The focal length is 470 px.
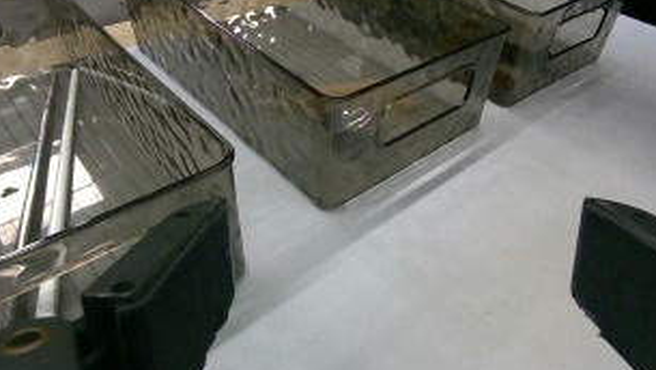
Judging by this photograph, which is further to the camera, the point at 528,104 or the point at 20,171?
the point at 528,104

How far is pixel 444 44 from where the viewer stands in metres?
0.335

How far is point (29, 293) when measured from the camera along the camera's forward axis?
8.76 inches

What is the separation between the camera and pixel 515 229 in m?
0.264

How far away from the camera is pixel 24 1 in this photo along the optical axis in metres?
0.340

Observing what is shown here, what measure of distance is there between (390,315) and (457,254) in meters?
0.055

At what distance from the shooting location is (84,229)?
6.30 inches

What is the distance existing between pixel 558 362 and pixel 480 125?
18.4 centimetres

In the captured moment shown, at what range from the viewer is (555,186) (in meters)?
0.293

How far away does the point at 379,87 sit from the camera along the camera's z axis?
0.756 feet

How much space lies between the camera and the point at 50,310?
0.213 m

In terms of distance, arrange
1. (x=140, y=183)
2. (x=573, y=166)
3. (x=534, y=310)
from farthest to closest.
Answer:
1. (x=573, y=166)
2. (x=140, y=183)
3. (x=534, y=310)

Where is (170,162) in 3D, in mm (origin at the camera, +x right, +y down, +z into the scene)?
(-86, -12, 267)

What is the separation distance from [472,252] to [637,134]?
19.4cm

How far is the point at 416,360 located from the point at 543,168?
17.1 cm

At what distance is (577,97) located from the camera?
1.223 ft

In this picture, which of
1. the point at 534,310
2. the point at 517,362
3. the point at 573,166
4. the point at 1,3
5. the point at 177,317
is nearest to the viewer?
the point at 177,317

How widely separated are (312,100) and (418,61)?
165 mm

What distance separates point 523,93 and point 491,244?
162 mm

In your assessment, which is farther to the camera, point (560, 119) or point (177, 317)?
point (560, 119)

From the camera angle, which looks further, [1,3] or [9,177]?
[1,3]

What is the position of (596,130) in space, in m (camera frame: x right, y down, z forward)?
(0.205, -0.042, 0.339)

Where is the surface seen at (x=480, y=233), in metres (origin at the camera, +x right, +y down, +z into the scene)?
(0.088, 0.028, 0.261)
